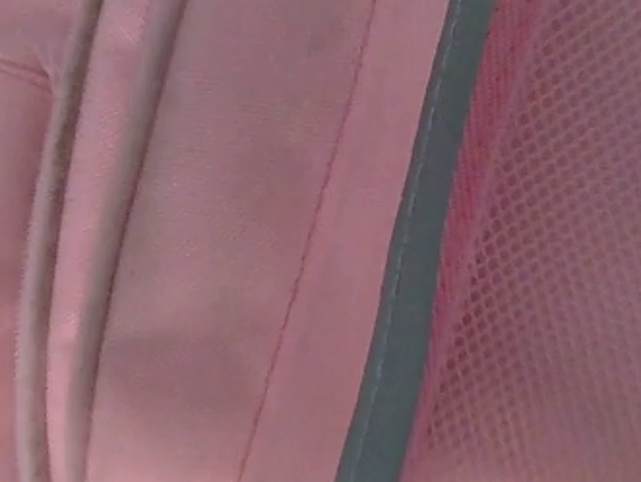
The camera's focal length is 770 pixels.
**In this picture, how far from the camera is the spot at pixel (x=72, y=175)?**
The depth is 147mm.

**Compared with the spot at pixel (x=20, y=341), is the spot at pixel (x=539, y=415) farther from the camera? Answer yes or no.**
No

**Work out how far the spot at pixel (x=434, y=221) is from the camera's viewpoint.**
Approximately 110mm.

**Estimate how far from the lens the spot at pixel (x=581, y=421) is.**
The spot at pixel (x=581, y=421) sits about 109mm away.

